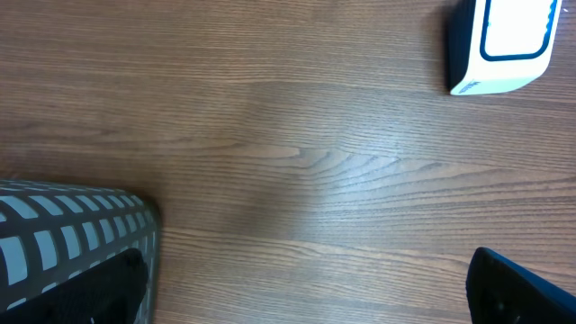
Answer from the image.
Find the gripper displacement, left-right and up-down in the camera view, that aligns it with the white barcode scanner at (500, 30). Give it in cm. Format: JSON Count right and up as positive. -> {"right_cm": 22.7, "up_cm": 6.4}
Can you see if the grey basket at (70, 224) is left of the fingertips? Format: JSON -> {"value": true}
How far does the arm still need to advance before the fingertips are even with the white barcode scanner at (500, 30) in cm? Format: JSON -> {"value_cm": 27.1}
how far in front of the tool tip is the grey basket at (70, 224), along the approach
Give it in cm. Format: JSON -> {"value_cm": 9.4}
